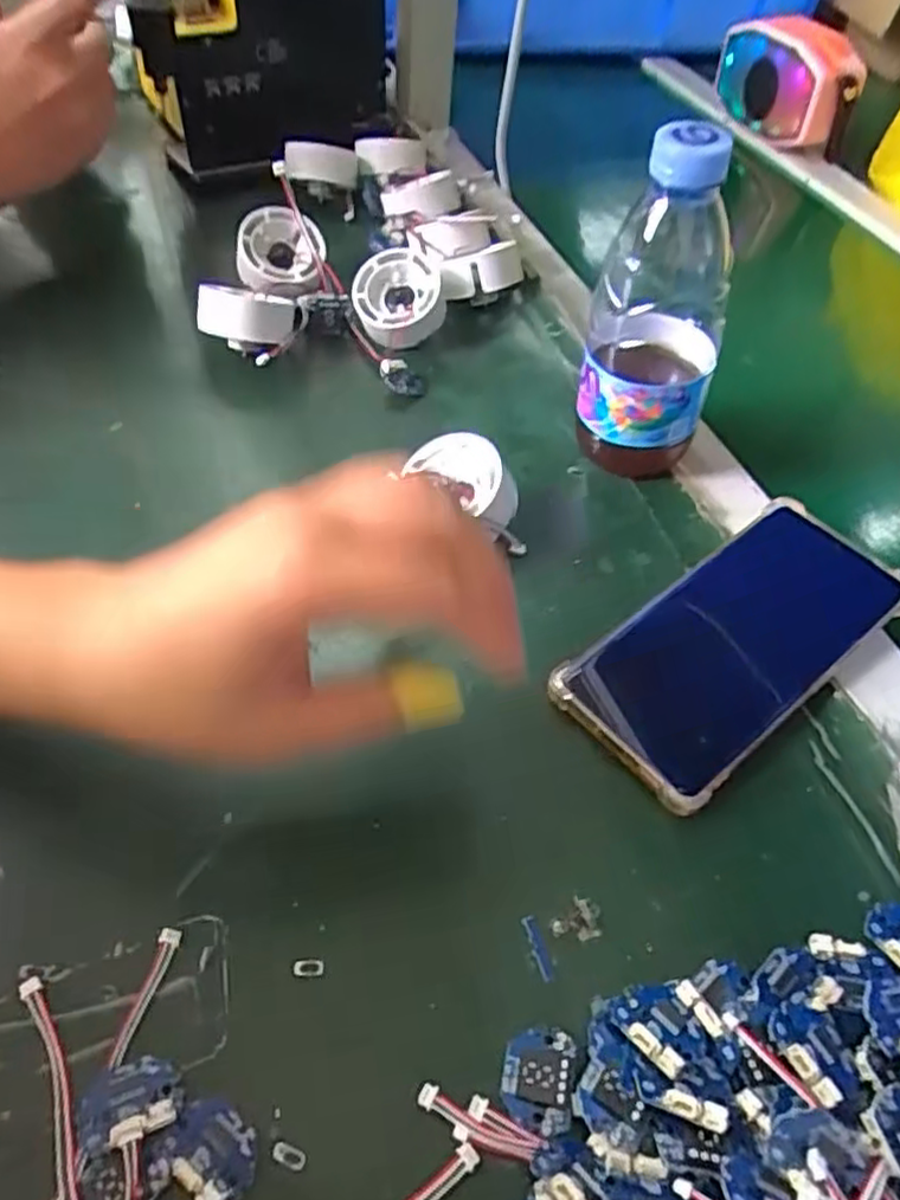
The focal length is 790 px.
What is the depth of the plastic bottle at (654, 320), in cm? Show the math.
Edge pixels: (690, 118), (631, 478)
Actual size ≈ 17.6 cm
Size in the image = √((690 - 631)² + (478 - 118)²) = 365 px
Depth = focal length · actual size / size in the image = 790 · 17.6 / 365 = 38.1 cm
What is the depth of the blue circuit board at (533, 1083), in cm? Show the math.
Edge pixels: (543, 1028), (543, 1138)
Actual size ≈ 3.5 cm
Size in the image = 1138 - 1028 = 110 px
Depth = focal length · actual size / size in the image = 790 · 3.5 / 110 = 25.1 cm
